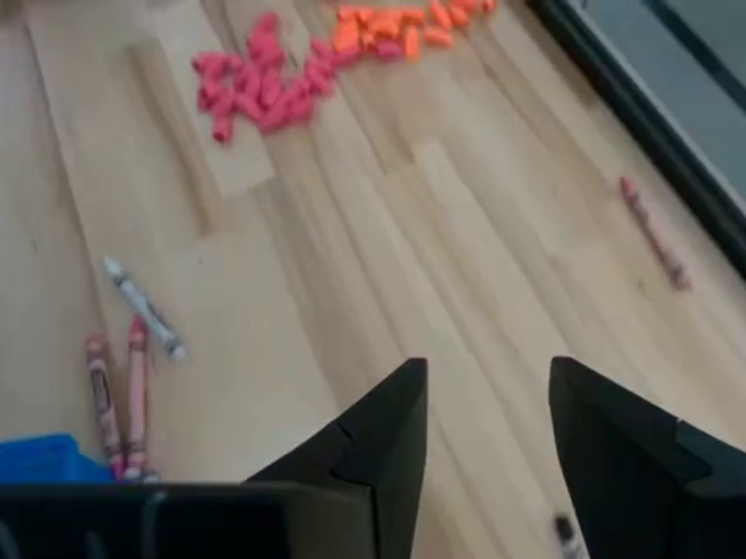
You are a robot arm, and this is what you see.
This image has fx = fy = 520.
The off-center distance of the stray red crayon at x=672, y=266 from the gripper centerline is 6 inches right.
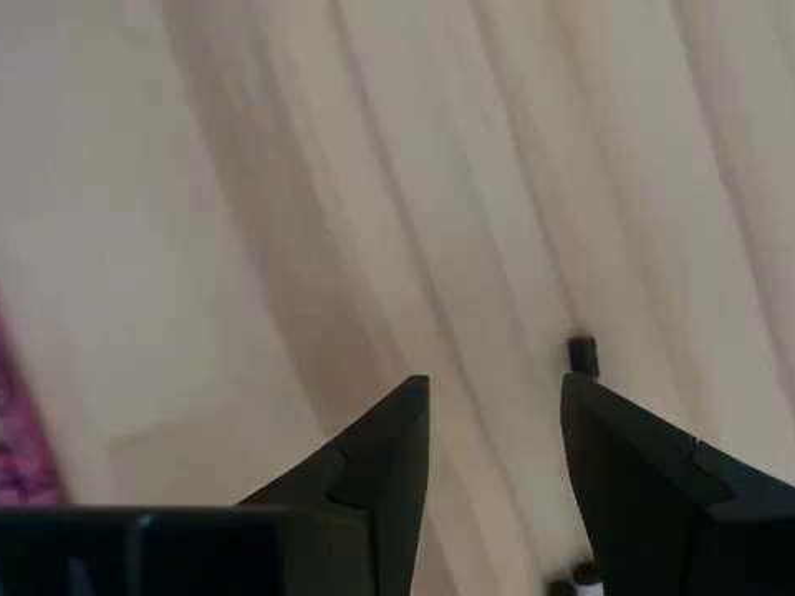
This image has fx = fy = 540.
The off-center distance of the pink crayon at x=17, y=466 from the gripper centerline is 6 inches left.
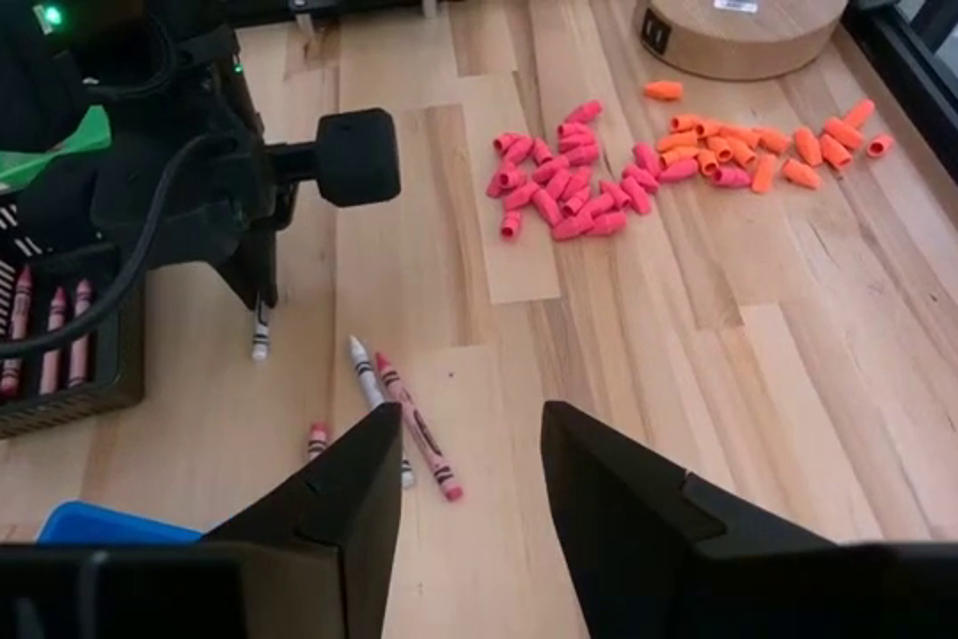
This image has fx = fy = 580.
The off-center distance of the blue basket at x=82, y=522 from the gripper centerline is 6 inches left.
